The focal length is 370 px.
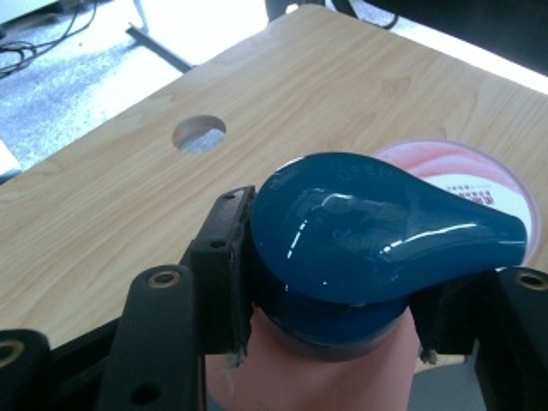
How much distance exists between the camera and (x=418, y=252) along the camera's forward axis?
0.074 m

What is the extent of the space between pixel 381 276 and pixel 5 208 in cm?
34.0

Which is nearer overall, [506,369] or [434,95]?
[506,369]

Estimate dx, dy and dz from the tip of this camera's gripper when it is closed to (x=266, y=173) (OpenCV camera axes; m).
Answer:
(-0.021, -0.034, 0.196)

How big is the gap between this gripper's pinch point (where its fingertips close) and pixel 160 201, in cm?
21.7

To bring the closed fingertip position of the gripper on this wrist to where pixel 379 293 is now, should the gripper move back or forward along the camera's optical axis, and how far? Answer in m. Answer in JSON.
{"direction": "back", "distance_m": 0.040}

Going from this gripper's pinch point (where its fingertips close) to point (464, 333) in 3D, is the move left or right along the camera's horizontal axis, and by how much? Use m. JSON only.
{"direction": "right", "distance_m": 0.028}

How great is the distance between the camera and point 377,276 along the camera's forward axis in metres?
0.073

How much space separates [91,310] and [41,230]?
3.53 inches

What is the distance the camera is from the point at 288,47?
416mm

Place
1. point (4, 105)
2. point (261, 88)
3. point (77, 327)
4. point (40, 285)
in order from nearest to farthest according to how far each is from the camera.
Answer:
1. point (77, 327)
2. point (40, 285)
3. point (261, 88)
4. point (4, 105)

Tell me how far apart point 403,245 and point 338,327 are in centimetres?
2.4

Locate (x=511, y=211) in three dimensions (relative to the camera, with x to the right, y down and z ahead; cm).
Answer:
(12.1, 0.3, 18.4)

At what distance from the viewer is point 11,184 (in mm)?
328

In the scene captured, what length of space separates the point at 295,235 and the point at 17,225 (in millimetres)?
305

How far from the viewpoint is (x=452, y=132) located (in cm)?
31.8

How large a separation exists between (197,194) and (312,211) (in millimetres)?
235

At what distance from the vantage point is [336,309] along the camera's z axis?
0.264ft

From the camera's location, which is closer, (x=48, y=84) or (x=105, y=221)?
(x=105, y=221)

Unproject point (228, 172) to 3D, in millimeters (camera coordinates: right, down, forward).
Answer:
(-37, -28, 314)

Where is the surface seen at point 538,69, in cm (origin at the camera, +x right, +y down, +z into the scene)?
(76.5, -39.4, 103.0)

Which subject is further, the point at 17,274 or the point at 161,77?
the point at 161,77

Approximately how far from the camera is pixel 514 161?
0.964 ft

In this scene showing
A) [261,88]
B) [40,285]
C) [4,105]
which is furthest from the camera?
[4,105]

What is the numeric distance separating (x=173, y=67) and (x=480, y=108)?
136.4 centimetres

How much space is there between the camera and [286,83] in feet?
1.241

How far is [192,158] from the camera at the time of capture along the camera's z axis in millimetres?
327
